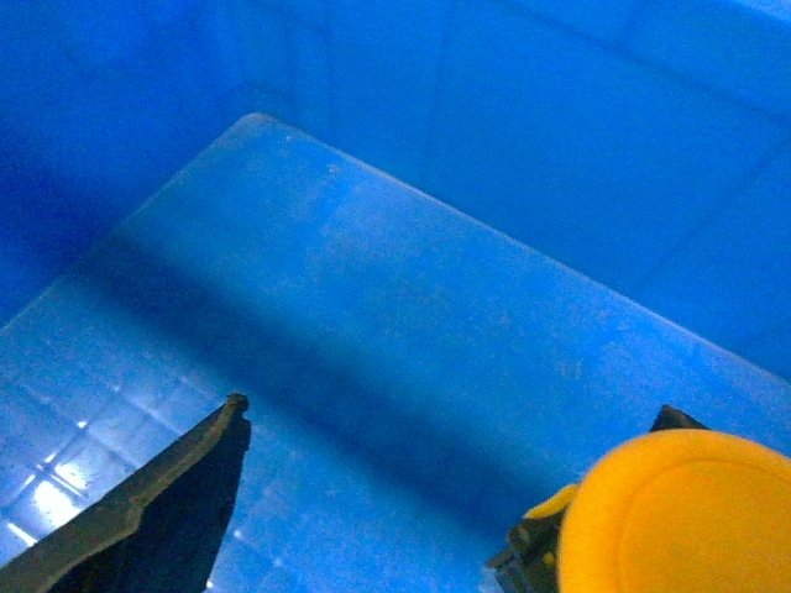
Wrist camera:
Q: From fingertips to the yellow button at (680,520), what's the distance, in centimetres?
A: 4.6 centimeters
